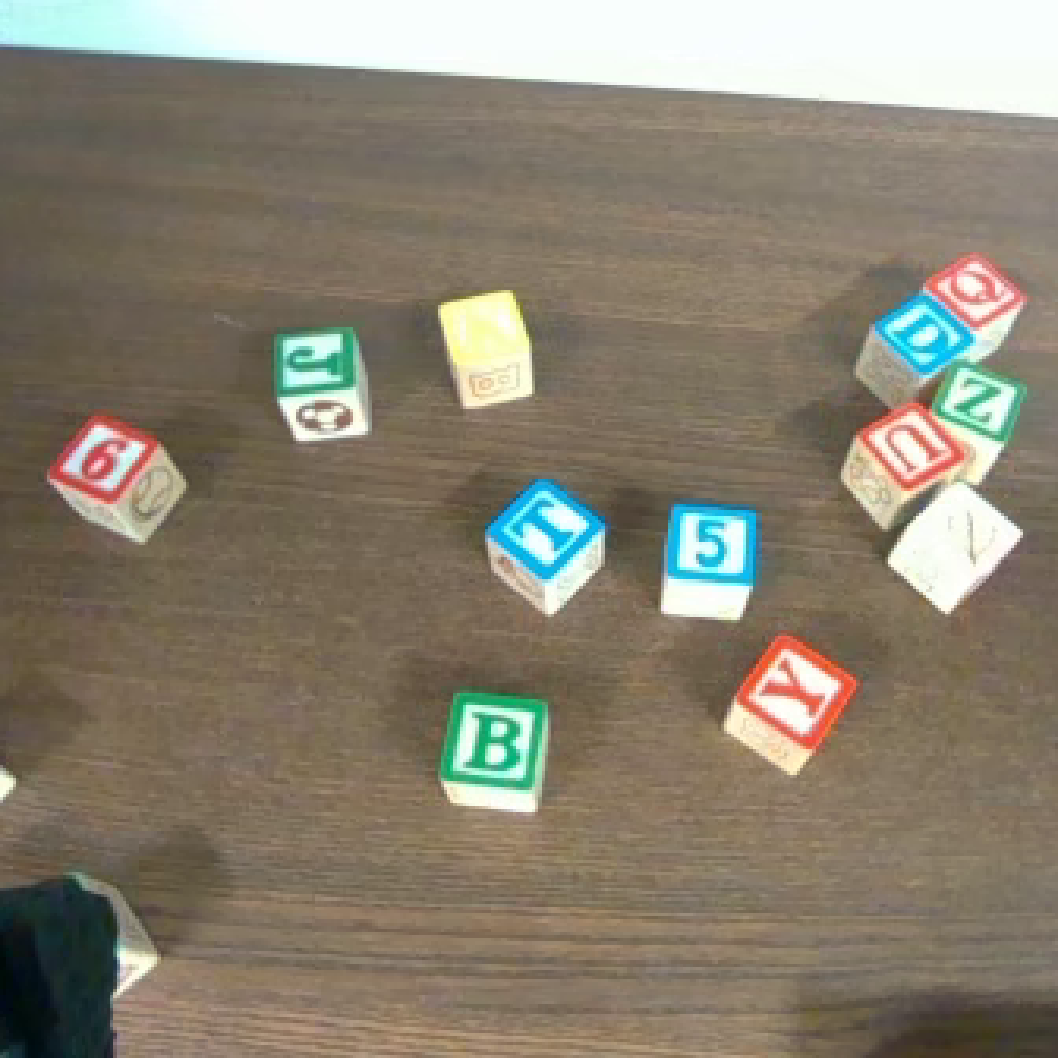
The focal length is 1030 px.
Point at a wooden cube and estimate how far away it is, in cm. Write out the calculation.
Location: (795, 694)
Opposite edges: (756, 752), (820, 655)
Apparent span = √((820 - 756)² + (752 - 655)²) = 116 px
Actual span ≈ 3.9 cm
Distance = focal length × actual span / apparent span = 1030 × 3.9 / 116 = 34.6 cm
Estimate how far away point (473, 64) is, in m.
0.502
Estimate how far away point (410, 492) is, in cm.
40.0
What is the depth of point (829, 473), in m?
0.408
